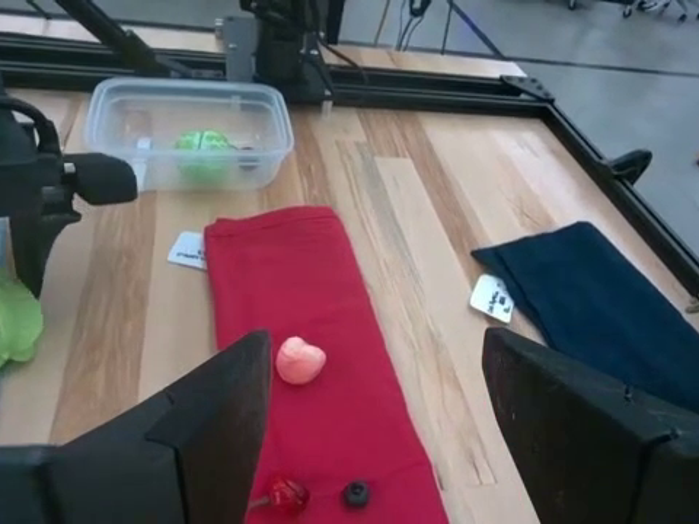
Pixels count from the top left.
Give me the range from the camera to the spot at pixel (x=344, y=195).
The camera is 0.467m from the spot at pixel (x=344, y=195).

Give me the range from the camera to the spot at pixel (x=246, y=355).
The camera is 0.088m from the spot at pixel (x=246, y=355).

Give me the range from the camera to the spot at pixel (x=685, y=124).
The camera is 2.950m from the spot at pixel (x=685, y=124).

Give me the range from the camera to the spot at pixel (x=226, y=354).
The camera is 0.089m from the spot at pixel (x=226, y=354).

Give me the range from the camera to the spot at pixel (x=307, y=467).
The camera is 0.275m from the spot at pixel (x=307, y=467).

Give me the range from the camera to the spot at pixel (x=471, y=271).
The camera is 0.426m from the spot at pixel (x=471, y=271).

